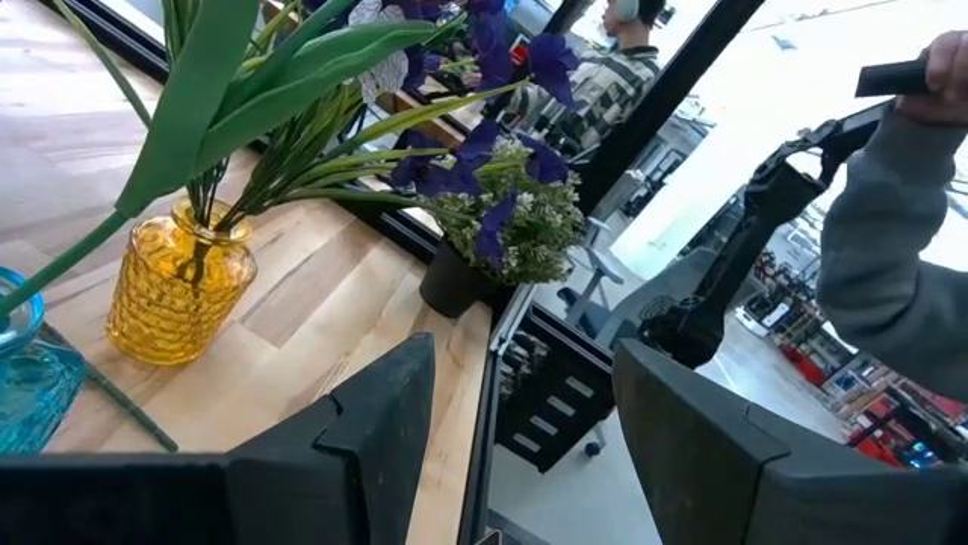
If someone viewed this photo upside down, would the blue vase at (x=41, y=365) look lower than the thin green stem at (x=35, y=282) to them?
no
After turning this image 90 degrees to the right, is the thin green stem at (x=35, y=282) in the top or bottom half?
top
